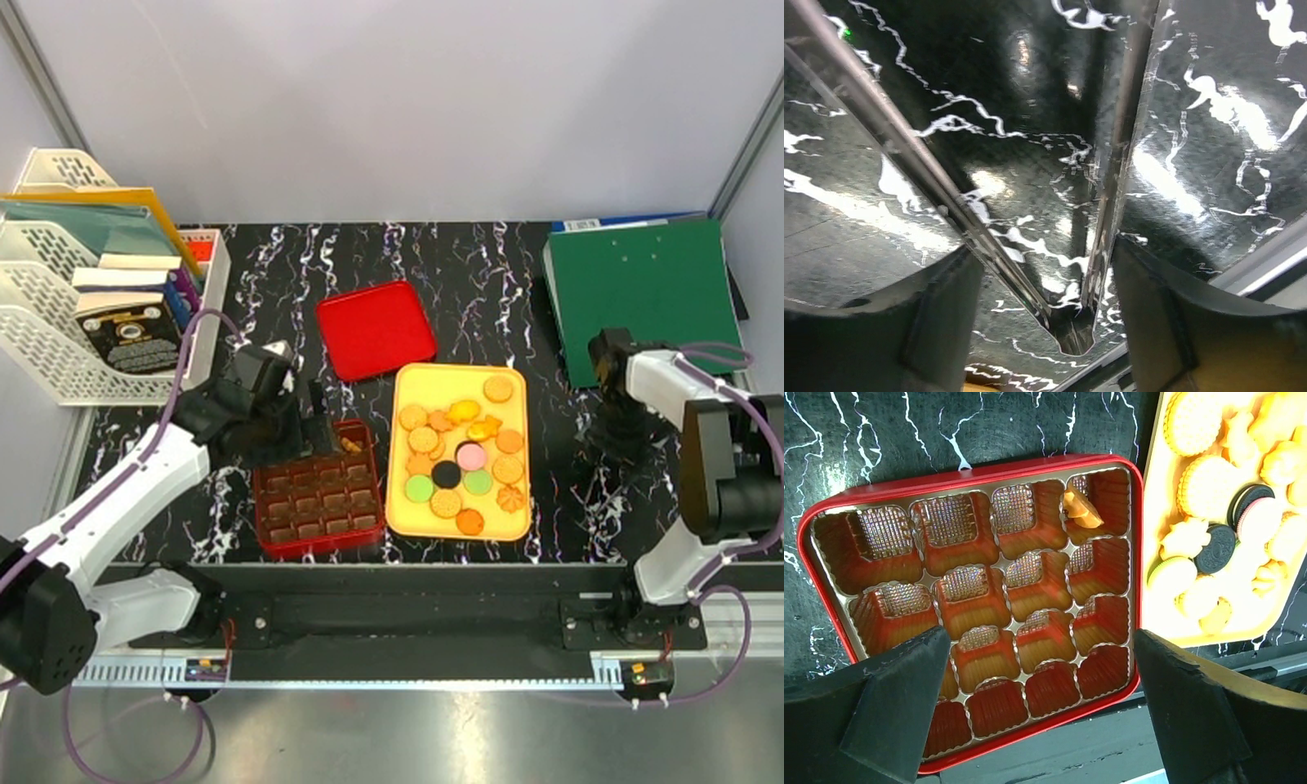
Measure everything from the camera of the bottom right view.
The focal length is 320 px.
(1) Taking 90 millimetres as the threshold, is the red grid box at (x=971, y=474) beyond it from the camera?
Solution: Yes
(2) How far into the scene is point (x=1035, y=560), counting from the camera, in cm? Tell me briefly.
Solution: The distance between the lens and point (x=1035, y=560) is 24.1 centimetres.
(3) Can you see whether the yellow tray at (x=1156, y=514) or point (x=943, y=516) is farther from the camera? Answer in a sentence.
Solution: Of the pair the yellow tray at (x=1156, y=514) and point (x=943, y=516), the one farther out is the yellow tray at (x=1156, y=514).
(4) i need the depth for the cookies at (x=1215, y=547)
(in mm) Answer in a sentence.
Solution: In camera coordinates, the cookies at (x=1215, y=547) has a depth of 285 millimetres.
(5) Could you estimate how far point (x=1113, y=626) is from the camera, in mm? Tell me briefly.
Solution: Point (x=1113, y=626) lies at roughly 253 millimetres from the camera.
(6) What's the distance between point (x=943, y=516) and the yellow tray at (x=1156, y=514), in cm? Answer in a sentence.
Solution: The distance from point (x=943, y=516) to the yellow tray at (x=1156, y=514) is 16.7 centimetres.
